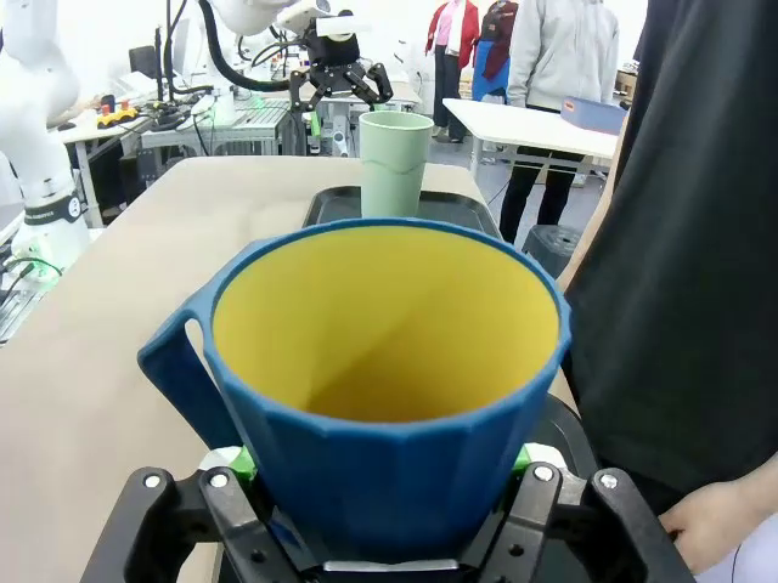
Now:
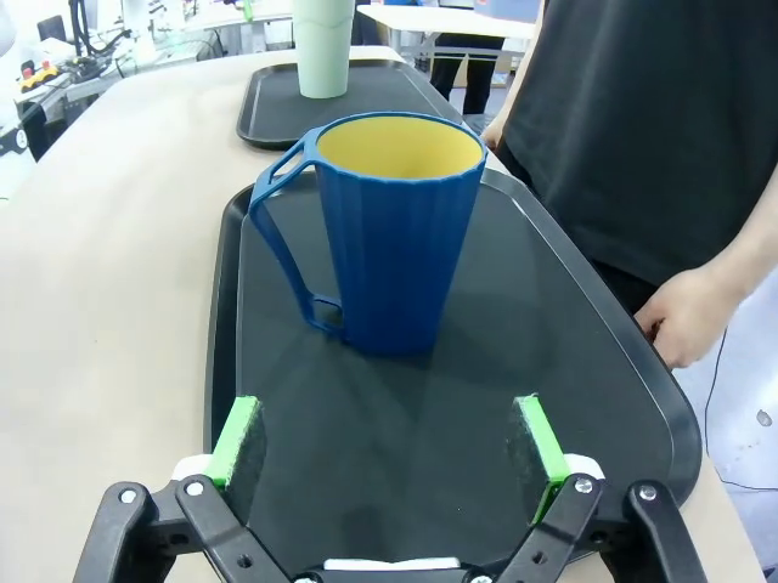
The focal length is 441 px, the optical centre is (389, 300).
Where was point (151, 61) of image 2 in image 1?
[229, 123]
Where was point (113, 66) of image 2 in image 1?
[191, 121]
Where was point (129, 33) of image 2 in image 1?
[210, 90]
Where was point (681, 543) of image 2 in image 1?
on the gripper
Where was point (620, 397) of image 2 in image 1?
out of view
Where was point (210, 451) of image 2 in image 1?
out of view
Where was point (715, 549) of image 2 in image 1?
out of view
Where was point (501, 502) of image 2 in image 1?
out of view
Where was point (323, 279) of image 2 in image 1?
hidden
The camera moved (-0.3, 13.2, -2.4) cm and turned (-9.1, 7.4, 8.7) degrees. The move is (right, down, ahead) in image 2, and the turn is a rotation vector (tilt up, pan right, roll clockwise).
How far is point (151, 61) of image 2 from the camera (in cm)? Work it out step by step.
Same point in image 1: (229, 123)
Lens distortion: too large to triangulate
Estimated depth ≈ 141.1 cm
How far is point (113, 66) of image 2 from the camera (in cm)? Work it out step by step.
Same point in image 1: (191, 121)
Lens distortion: too large to triangulate
Estimated depth ≈ 136.5 cm
